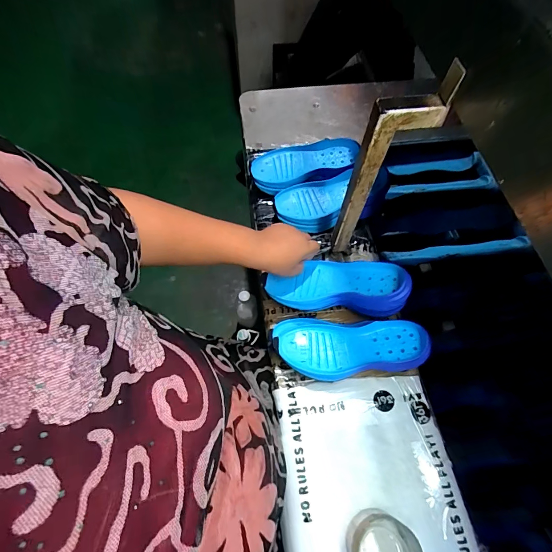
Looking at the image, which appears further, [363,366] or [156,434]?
[363,366]

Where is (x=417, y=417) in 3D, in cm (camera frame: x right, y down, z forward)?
(22.4, 22.4, 50.6)

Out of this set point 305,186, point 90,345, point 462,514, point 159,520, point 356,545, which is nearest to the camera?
point 90,345

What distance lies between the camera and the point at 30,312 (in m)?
0.16

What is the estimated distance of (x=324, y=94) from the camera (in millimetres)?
867

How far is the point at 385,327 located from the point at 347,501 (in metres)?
0.26

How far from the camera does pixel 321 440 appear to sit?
490mm

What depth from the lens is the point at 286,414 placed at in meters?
0.51

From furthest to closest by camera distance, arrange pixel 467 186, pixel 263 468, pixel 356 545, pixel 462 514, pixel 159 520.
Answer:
pixel 467 186, pixel 462 514, pixel 356 545, pixel 263 468, pixel 159 520

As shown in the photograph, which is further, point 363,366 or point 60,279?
point 363,366

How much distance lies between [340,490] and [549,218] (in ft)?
1.67

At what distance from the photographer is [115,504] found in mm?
179

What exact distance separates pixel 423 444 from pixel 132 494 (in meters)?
0.45

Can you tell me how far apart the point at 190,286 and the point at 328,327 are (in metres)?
0.98

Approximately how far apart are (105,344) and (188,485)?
0.12m

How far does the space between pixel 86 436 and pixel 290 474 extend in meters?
0.38

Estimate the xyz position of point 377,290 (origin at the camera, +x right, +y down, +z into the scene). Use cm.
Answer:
(15.9, 2.3, 50.3)

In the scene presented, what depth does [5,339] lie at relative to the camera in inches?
5.76

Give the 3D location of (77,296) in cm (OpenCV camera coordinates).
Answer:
(-11.6, 1.2, 18.7)

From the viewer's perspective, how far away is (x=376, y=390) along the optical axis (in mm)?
522

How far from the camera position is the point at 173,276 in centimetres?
141.9

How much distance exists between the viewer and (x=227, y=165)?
1660mm

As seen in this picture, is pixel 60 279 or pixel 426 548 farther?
pixel 426 548
